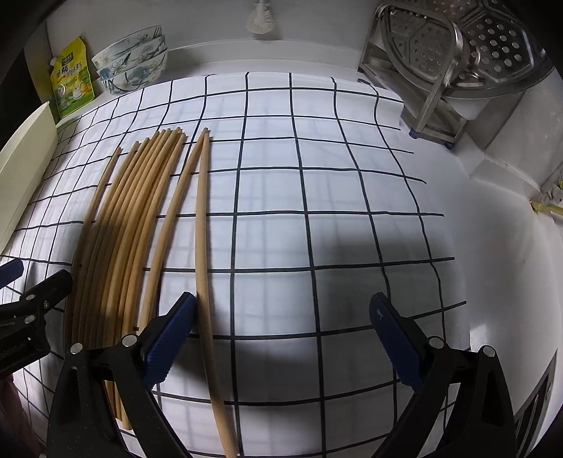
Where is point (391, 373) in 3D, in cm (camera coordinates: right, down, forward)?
(6.5, 8.0, 10.0)

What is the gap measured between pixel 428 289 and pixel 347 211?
0.266ft

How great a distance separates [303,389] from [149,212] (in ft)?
0.49

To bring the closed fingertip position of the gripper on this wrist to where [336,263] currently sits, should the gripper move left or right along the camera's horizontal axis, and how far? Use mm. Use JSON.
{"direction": "right", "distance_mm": 32}

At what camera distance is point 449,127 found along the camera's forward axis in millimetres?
196

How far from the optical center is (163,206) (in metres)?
0.14

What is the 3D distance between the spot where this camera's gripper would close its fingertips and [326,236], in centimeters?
4.7

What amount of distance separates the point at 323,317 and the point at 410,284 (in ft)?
0.21

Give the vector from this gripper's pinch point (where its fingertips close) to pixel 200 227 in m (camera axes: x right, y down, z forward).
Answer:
(-0.053, -0.045, 0.000)

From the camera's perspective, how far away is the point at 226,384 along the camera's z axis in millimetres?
94

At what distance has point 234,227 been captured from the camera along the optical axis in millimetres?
135

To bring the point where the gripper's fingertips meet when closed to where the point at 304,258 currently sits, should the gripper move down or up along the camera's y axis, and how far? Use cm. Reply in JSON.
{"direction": "up", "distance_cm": 2.5}

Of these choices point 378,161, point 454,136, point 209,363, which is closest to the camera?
point 209,363

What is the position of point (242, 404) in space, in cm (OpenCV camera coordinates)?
(-2.2, 8.8, 9.0)

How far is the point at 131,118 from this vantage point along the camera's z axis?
183mm

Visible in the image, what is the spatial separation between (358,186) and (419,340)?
0.398ft

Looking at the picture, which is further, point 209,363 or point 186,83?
point 186,83

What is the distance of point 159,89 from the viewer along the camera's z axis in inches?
7.20

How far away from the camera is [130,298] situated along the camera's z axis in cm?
10.5

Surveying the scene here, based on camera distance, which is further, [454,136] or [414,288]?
[454,136]

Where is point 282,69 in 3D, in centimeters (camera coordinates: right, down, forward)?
(-0.1, -26.6, 26.1)

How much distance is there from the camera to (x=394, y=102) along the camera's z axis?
179 millimetres

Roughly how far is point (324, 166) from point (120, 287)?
6.72 inches

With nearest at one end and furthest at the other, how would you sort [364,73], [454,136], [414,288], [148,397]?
[148,397] < [414,288] < [454,136] < [364,73]

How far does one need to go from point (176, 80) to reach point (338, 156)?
208 millimetres

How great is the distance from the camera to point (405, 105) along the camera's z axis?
0.668ft
